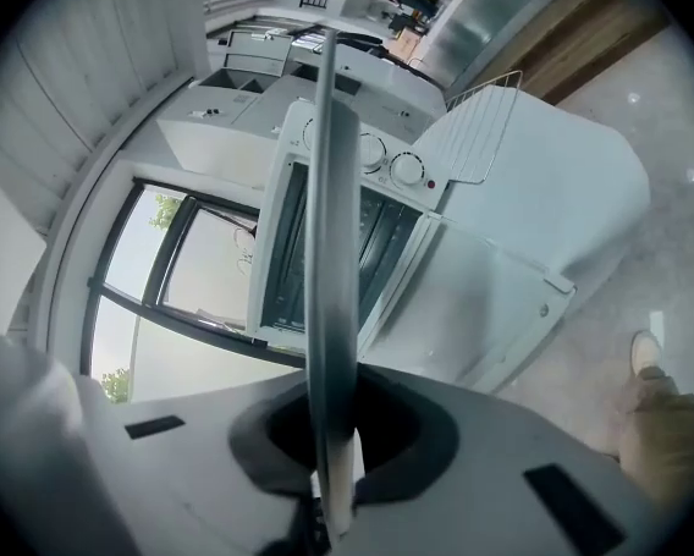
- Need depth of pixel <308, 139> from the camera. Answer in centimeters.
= 20.4
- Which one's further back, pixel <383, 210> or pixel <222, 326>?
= pixel <222, 326>
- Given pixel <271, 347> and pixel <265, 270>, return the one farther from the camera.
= pixel <271, 347>
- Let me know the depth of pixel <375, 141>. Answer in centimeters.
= 21.1
